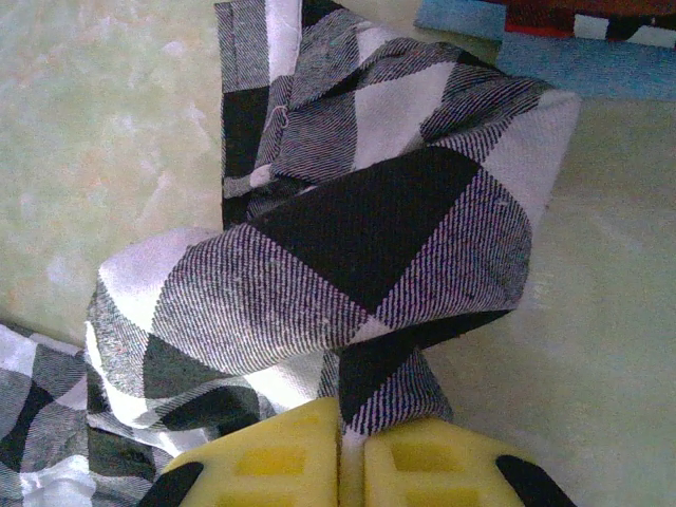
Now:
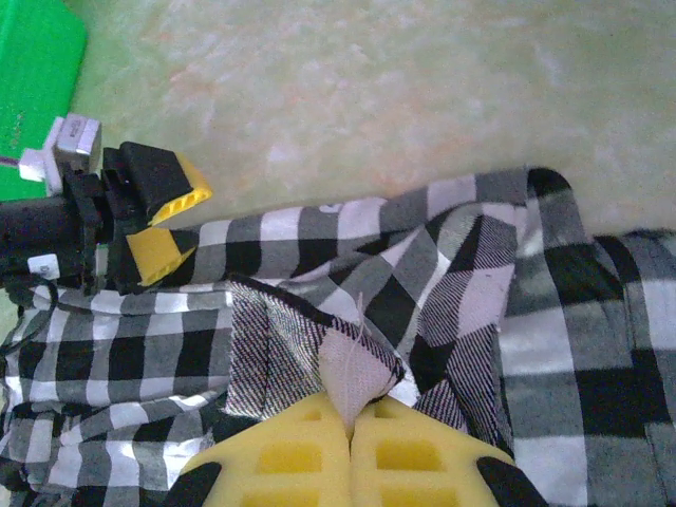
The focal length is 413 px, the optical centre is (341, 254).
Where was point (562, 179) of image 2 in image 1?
out of view
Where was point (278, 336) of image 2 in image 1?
moved
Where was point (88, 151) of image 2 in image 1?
out of view
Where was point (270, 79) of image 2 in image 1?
[59, 123]
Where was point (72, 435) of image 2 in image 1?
out of view
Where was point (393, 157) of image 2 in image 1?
hidden
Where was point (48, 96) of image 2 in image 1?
out of view
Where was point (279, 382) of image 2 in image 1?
moved
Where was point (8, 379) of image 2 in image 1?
out of view
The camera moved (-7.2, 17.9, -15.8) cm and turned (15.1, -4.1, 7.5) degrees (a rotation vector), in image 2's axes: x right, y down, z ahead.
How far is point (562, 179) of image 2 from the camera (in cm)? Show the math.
Match in image 1: out of view, so can't triangulate
Depth ≈ 26.9 cm
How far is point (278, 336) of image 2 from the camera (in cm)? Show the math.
Match in image 1: it moved, so can't triangulate
Depth ≈ 11.0 cm
